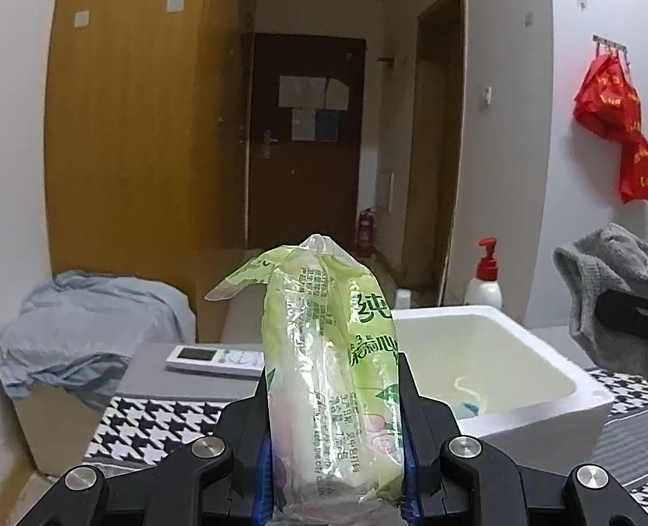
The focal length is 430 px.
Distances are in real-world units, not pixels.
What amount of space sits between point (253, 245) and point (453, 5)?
2.782 metres

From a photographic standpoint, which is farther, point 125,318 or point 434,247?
point 434,247

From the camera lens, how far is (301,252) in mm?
114

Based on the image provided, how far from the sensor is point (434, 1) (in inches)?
92.99

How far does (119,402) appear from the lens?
462 millimetres

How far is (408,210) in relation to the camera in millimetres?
3042

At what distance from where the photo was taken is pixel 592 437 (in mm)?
222

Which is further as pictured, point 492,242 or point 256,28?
point 256,28

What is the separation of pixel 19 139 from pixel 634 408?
1687 mm

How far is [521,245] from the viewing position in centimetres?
161.4

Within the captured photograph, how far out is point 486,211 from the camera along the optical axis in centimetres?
190.7

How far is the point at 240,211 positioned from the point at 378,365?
11.202ft

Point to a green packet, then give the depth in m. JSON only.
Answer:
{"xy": [331, 383], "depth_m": 0.091}

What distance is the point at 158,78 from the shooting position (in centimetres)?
128.1

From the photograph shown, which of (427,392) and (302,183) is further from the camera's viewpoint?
(302,183)

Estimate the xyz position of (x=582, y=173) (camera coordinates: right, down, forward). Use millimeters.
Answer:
(1004, -345, 1422)

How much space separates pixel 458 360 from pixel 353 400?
1.019 feet

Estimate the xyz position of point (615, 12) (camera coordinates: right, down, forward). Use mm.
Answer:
(1214, -1044, 1247)
